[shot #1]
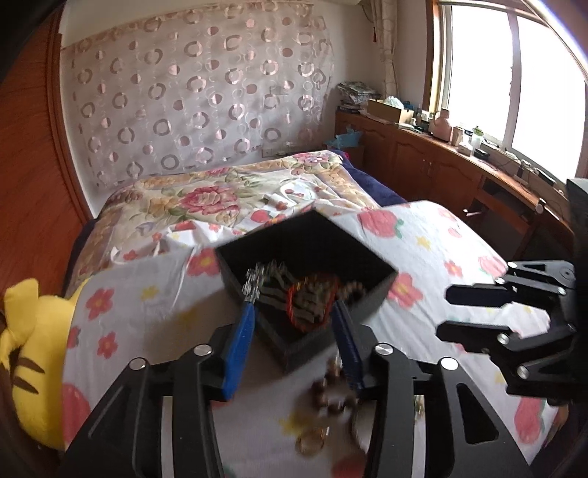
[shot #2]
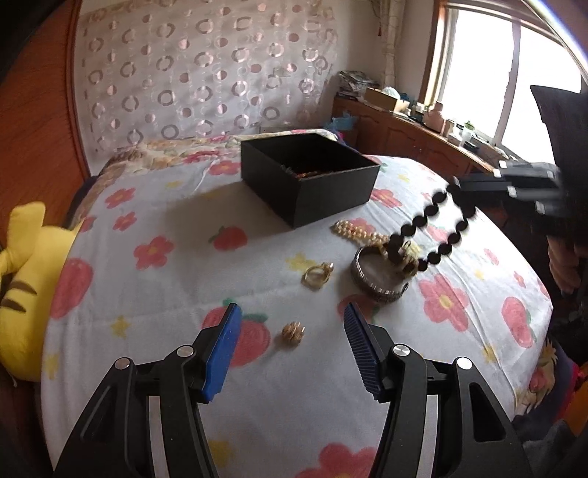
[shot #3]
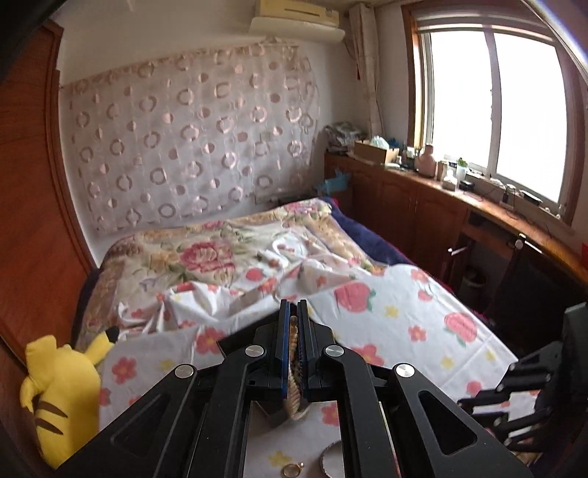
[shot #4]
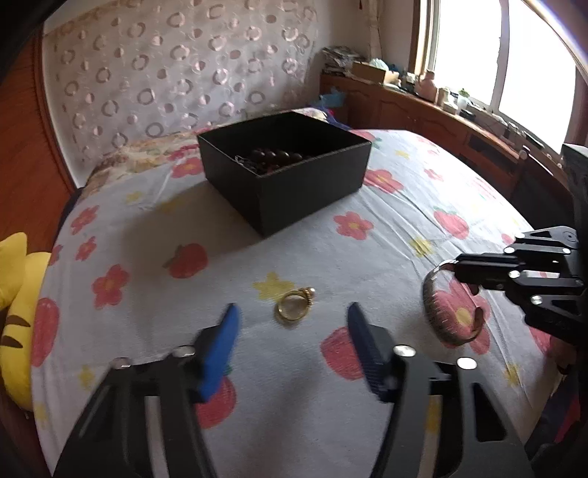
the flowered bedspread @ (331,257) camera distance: 17.0cm
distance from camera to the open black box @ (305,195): 17.8cm
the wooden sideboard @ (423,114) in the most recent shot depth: 106.9cm
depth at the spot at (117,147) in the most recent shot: 135.1cm
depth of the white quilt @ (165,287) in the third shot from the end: 16.5cm
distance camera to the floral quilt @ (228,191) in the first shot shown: 99.8cm
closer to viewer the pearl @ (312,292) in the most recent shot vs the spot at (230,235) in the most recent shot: the pearl @ (312,292) in the most recent shot
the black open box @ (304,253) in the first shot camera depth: 27.2cm
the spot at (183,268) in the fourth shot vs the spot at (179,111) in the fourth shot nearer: the spot at (183,268) in the fourth shot
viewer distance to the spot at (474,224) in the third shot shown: 100.2cm
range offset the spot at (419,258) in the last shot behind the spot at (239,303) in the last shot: 2.7cm
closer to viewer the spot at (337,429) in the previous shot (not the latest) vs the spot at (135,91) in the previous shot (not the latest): the spot at (337,429) in the previous shot (not the latest)
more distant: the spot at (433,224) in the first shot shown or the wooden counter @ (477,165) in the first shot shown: the wooden counter @ (477,165) in the first shot shown
